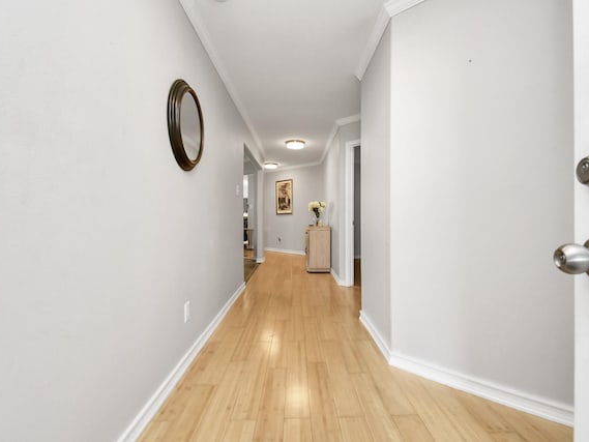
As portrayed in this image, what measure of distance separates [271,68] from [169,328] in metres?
2.34

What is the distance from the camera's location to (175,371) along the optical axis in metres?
1.66

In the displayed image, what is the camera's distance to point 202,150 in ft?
6.83

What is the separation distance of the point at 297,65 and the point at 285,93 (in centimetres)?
60

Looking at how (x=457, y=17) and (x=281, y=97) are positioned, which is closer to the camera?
(x=457, y=17)

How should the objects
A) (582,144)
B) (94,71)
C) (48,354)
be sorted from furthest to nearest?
1. (94,71)
2. (48,354)
3. (582,144)

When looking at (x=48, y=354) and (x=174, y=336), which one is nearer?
(x=48, y=354)

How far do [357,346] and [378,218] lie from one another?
0.96 metres

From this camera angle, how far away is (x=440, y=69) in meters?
1.66

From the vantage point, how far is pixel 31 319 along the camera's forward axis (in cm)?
79

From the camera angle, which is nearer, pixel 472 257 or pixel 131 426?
pixel 131 426

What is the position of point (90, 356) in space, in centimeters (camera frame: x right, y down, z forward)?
(-69, 46, 100)

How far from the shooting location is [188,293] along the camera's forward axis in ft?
6.24

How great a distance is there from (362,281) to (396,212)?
113 centimetres

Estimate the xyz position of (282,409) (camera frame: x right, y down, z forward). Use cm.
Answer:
(-6, 93, 144)

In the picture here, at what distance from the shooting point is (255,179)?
241 inches

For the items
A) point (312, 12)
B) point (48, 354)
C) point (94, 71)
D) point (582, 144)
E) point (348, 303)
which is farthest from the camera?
point (348, 303)

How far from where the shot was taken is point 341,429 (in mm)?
1302

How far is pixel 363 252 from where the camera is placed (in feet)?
8.83

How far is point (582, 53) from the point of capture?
1.61 feet

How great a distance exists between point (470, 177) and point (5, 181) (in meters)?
1.87

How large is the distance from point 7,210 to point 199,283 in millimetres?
1454

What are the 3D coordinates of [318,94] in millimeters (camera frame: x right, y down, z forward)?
(270, -1421, 3249)
